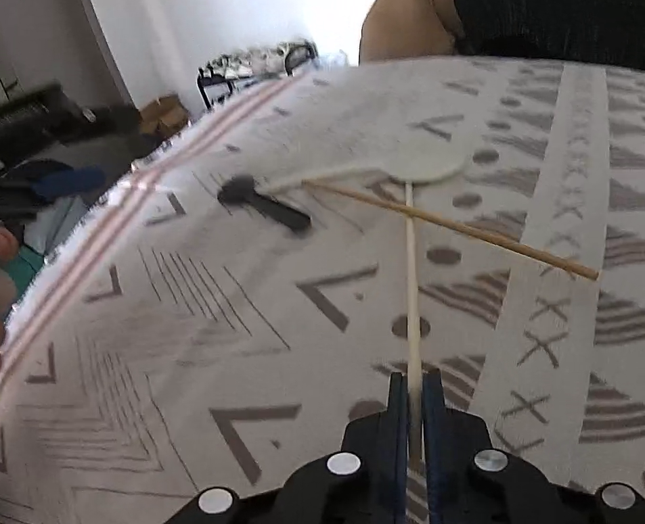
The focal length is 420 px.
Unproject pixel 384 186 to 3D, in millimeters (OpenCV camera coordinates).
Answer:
(40, -50, 267)

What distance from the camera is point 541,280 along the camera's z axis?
177 mm

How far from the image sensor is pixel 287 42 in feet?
6.03

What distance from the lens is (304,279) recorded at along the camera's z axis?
23.2cm

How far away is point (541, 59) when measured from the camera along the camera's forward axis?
404 mm

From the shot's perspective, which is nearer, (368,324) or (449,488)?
(449,488)

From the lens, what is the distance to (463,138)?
0.28 metres

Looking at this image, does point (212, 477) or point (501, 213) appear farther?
point (501, 213)

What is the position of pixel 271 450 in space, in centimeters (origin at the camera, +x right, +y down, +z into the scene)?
(-2.4, 7.9, 16.4)

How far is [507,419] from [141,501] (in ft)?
0.56

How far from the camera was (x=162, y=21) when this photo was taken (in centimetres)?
204.4

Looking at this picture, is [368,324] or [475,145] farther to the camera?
[475,145]

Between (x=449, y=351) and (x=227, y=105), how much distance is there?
0.47 metres

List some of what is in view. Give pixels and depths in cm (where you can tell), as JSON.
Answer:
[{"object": "cloth", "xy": [612, 136], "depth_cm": 24.0}, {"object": "white spoon", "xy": [409, 167], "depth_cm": 27.2}, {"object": "pale chopstick", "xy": [411, 284]}]

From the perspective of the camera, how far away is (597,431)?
120 mm

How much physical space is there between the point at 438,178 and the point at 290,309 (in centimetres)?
12.5

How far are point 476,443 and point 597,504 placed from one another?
0.03m

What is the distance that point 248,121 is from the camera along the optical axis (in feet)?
1.47
